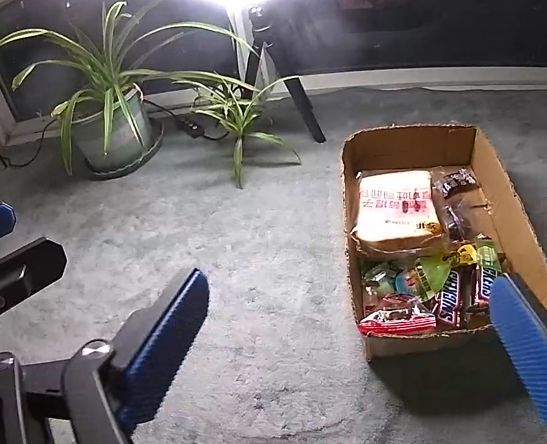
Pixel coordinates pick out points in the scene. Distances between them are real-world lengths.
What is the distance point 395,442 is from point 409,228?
0.629ft

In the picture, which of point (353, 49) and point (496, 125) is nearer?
point (496, 125)

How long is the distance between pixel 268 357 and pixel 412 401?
0.133m

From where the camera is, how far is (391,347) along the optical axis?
27.7cm

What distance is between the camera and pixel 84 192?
1.836ft

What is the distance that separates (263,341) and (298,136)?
1.036 ft

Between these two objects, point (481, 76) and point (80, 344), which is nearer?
point (80, 344)

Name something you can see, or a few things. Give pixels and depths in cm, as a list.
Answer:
- wrapped bread loaf (393, 212): 34.5 cm
- potted plant (112, 120): 46.2 cm
- smaller plant (238, 116): 47.9 cm
- open cardboard box (518, 206): 30.6 cm
- power strip (188, 126): 60.6 cm
- tripod (301, 106): 49.6 cm

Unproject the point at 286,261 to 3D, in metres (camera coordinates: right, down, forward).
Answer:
(0.013, 0.042, 0.402)

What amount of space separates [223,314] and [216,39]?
0.462 metres

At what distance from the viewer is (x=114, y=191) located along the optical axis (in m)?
0.546

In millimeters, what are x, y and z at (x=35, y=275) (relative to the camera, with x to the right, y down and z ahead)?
(-99, 25, 131)

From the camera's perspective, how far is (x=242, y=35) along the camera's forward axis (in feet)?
1.735

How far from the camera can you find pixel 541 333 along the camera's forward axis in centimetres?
7.3

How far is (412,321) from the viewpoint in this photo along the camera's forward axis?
258 mm

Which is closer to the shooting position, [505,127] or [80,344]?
[80,344]

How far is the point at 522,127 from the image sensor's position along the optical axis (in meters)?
0.463

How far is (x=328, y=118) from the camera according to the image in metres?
0.561
